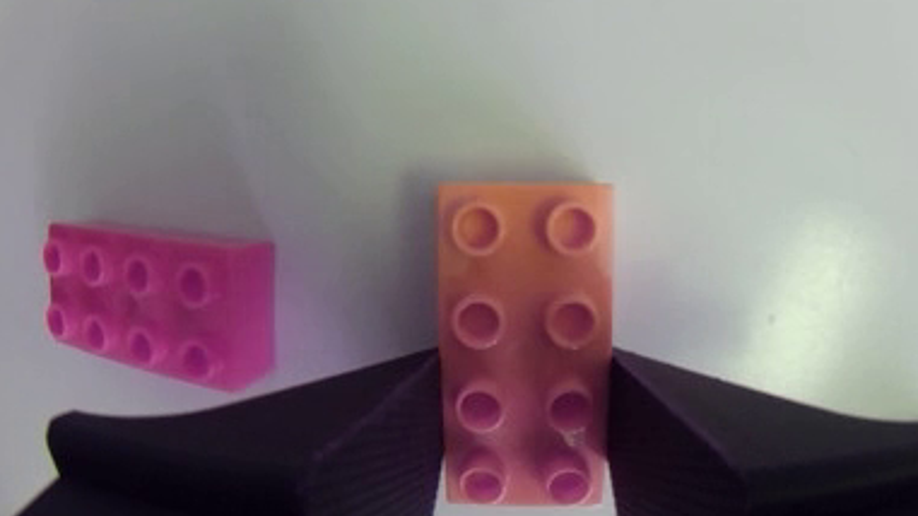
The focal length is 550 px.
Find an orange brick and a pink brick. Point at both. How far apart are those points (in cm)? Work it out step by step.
Orange brick: pixel (524, 232), depth ≈ 10.4 cm
Pink brick: pixel (160, 295), depth ≈ 9.6 cm
Offset across the image ≈ 7.9 cm
Depth offset = 10.4 − 9.6 = 0.8 cm
Straight-line distance = √(offset across the image² + depth offset²) = √(7.9² + 0.8²) = 7.9 cm
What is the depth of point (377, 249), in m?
0.116
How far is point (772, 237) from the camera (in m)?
0.115
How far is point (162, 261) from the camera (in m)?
0.096
